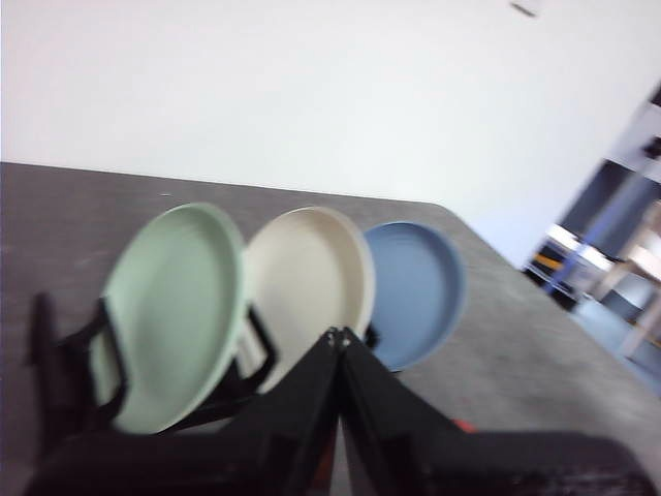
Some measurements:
[request] Is the Euclidean distance from the gripper fingertips to the rack at x=73, y=371 greater than 80 centimeters? Answer yes or no.
[reply] No
[request] Does the green plate at x=170, y=309 have to be pushed rightward to align with the gripper, assuming the gripper remains in place? Answer yes or no.
[reply] Yes
[request] Would advancing the gripper 14 centimeters along its pointing direction leave the fingertips short of the point level with the green plate at x=170, y=309? Answer yes or no.
[reply] Yes
